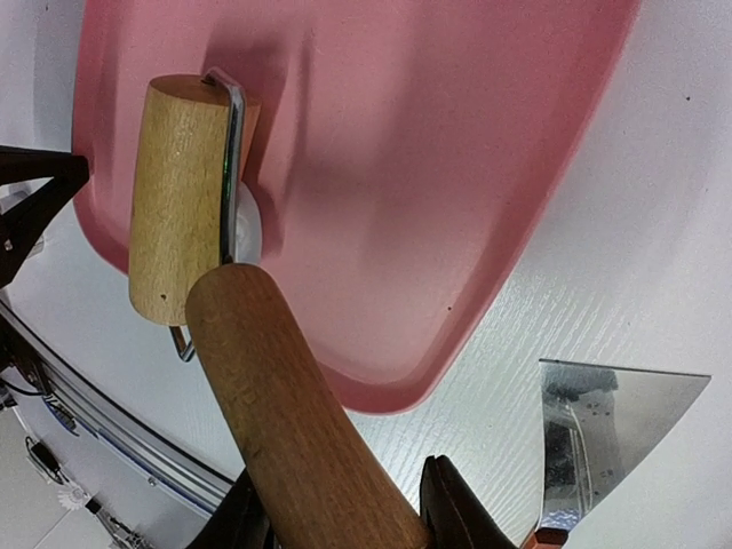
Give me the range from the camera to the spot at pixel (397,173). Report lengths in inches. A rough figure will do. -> 5 in
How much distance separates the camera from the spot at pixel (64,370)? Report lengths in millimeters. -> 314 mm
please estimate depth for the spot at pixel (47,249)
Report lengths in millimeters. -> 229 mm
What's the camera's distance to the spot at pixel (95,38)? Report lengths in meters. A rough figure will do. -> 0.13 m
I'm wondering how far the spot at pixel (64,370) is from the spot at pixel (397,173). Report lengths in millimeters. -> 384 mm
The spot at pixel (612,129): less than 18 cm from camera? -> Yes
